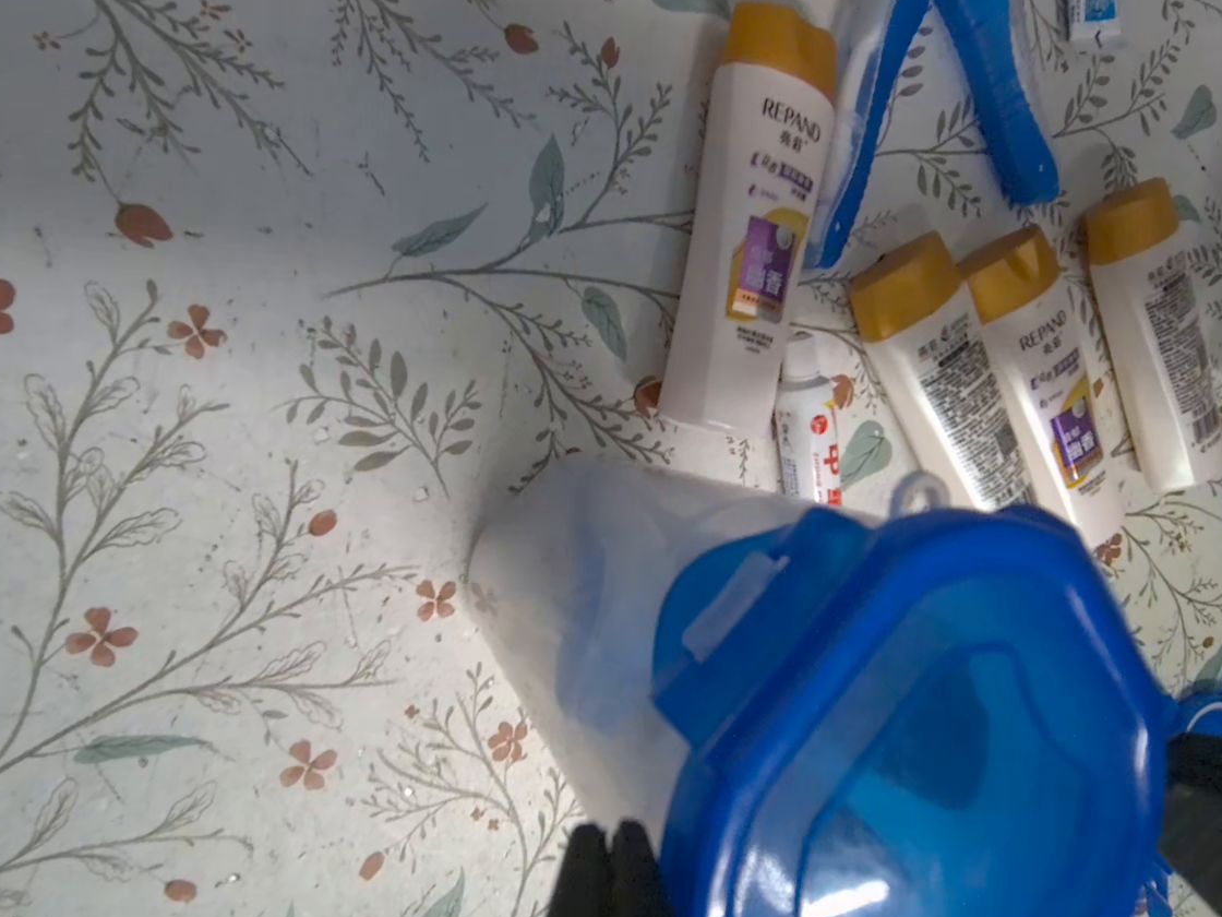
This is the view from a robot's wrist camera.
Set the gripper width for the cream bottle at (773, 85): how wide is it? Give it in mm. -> roughly 34 millimetres
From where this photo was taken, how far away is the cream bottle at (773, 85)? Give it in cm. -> roughly 21.3 centimetres
